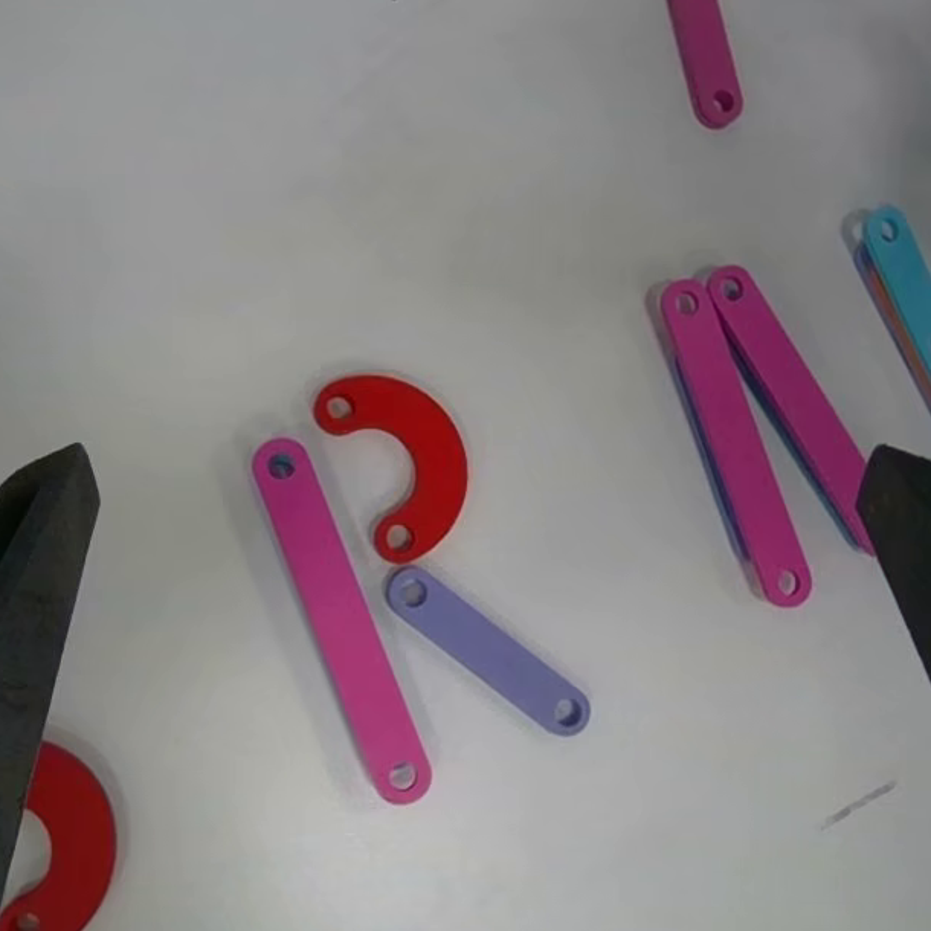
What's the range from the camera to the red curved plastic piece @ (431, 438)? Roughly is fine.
Roughly 35 centimetres

